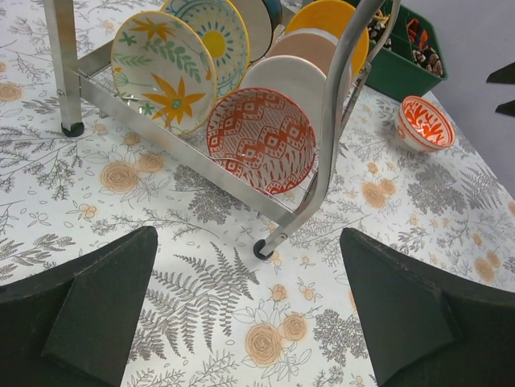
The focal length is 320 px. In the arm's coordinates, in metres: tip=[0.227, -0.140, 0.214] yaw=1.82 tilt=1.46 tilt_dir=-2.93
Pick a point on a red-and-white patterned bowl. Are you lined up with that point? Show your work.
Red-and-white patterned bowl: at (260, 132)
Where the gripper would land if lowered vertically: (172, 318)
Gap right in the image ≈ 0.059 m
Gap up in the image ≈ 0.195 m
Image right, in the arm's axes = (cos(yaw), sin(yaw)) = (cos(1.82), sin(1.82)) = (-0.247, 0.969)
Image up, in the arm's axes = (-sin(yaw), cos(yaw)) = (-0.969, -0.247)
Move = gap right × image right + gap up × image up = 0.059 × (-0.247, 0.969) + 0.195 × (-0.969, -0.247) = (-0.204, 0.009) m
New position = tip + move = (0.227, -0.140) + (-0.204, 0.009) = (0.023, -0.131) m
Length of the move = √((-0.204)² + 0.009²) = 0.204 m
Lined up (within 0.02 m)? 0.204 ≥ 0.02, so no
